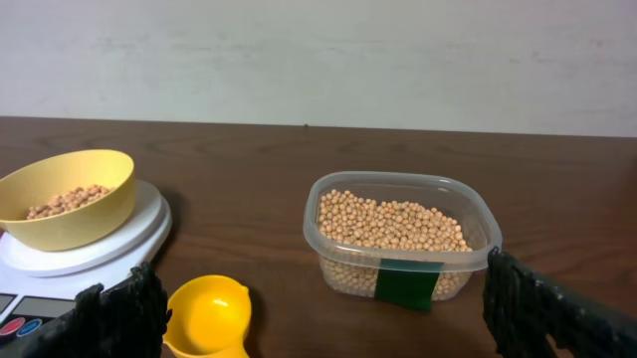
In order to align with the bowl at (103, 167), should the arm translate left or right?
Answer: Left.
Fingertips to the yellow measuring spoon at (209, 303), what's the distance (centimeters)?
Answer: 19.3 centimeters.
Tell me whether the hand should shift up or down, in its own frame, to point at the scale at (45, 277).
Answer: Down.
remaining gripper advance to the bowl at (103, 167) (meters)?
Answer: 0.242 meters.
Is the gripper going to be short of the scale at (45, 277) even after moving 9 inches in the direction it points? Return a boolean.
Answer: False
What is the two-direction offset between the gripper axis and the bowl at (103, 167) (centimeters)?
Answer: 22.8 centimeters left; 6.1 centimeters down.
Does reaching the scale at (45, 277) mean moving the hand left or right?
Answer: Left.
